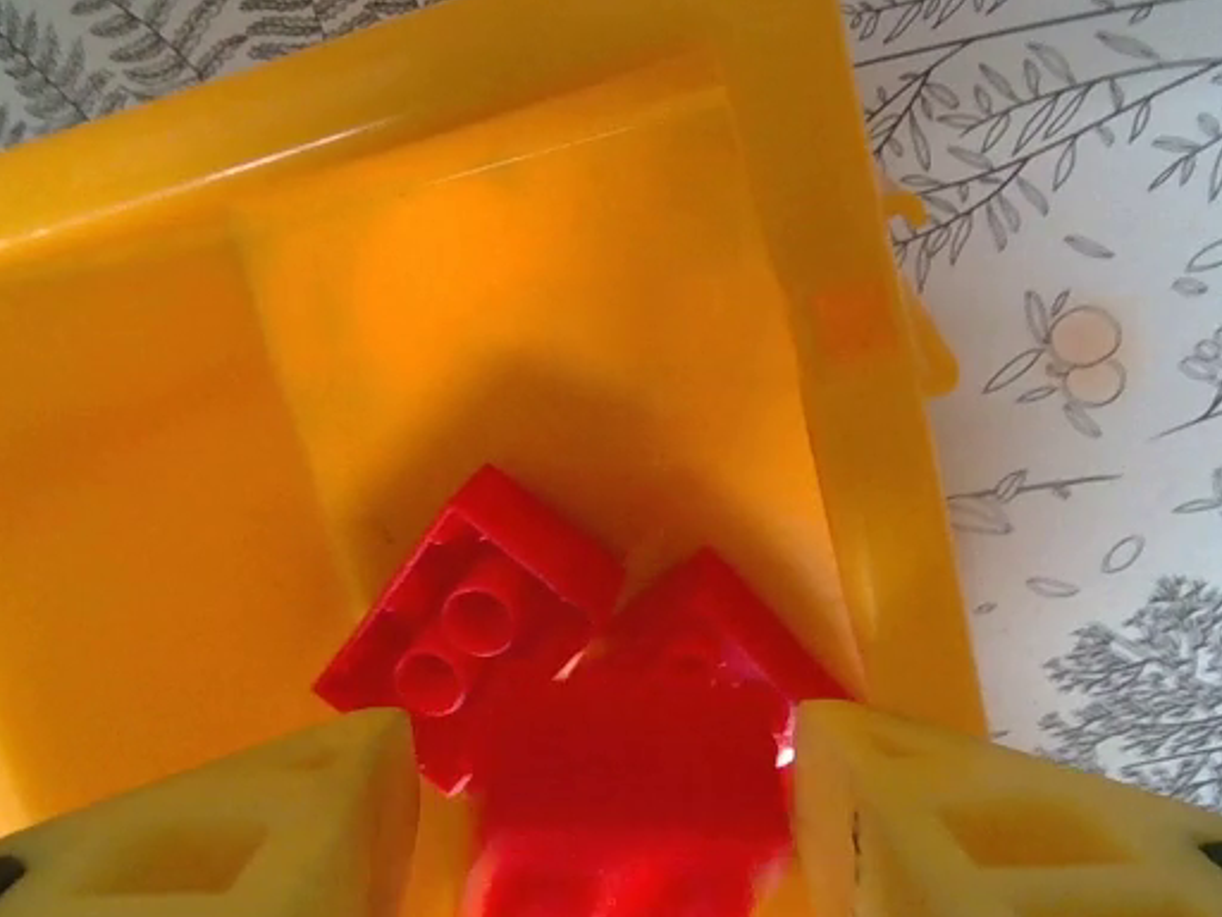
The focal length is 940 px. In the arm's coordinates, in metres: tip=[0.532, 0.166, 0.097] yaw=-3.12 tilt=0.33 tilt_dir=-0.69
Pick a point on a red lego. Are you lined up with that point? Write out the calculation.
Red lego: at (504, 588)
Going straight down, the gripper lands at: (704, 498)
Gap right in the image ~ -0.027 m
Gap up in the image ~ -0.005 m
Image right, in the arm's axes = (cos(yaw), sin(yaw)) = (cos(-3.12), sin(-3.12)) = (-1.000, -0.022)
Image up, in the arm's axes = (-sin(yaw), cos(yaw)) = (0.022, -1.000)
Move = gap right * image right + gap up * image up = -0.027 * (-1.000, -0.022) + (-0.005) * (0.022, -1.000) = (0.027, 0.006) m
New position = tip + move = (0.532, 0.166) + (0.027, 0.006) = (0.559, 0.172) m
Distance to move = sqrt(0.027**2 + 0.006**2) = 0.028 m
Lined up (within 0.02 m)? 0.028 >= 0.02, so no
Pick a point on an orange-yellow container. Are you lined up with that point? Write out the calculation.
Orange-yellow container: at (170, 361)
Going straight down, the gripper lands at: (704, 498)
Gap right in the image ~ -0.082 m
Gap up in the image ~ 0.029 m
Image right, in the arm's axes = (cos(yaw), sin(yaw)) = (cos(-3.12), sin(-3.12)) = (-1.000, -0.022)
Image up, in the arm's axes = (-sin(yaw), cos(yaw)) = (0.022, -1.000)
Move = gap right * image right + gap up * image up = -0.082 * (-1.000, -0.022) + 0.029 * (0.022, -1.000) = (0.083, -0.027) m
New position = tip + move = (0.532, 0.166) + (0.083, -0.027) = (0.615, 0.139) m
Distance to move = sqrt(0.083**2 + (-0.027)**2) = 0.087 m
Lined up (within 0.02 m)? 0.087 >= 0.02, so no
